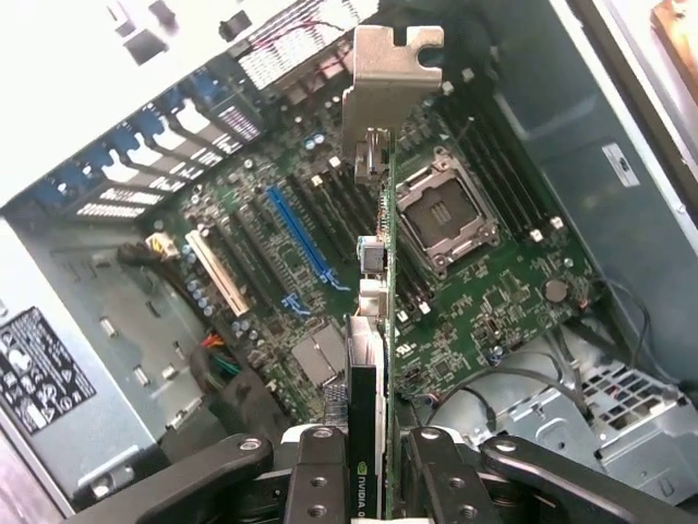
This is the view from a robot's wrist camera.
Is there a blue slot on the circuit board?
Yes, there is a long blue slot on the green board.
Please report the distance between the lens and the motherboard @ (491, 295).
~388 mm
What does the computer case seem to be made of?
The case seems to be made of metal.
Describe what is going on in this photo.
A gripper is holding a card upright above an open computer case. Inside the case is a green circuit board with various slots and components, along with some cables. The card has a silver bracket at its far end.
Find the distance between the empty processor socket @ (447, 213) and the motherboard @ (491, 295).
~84 mm
